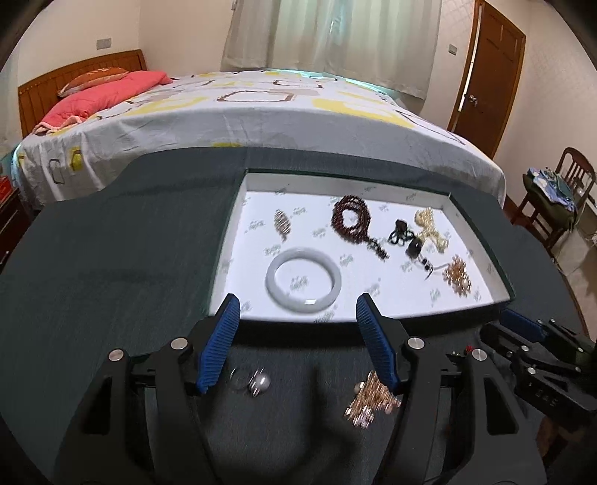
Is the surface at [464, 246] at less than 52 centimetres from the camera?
yes
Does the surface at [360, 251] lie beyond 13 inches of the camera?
no
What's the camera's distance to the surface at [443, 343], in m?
0.174 metres
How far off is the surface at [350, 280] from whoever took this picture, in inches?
8.7 inches
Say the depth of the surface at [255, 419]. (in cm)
12.3 centimetres
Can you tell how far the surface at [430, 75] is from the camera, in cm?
132.0 centimetres
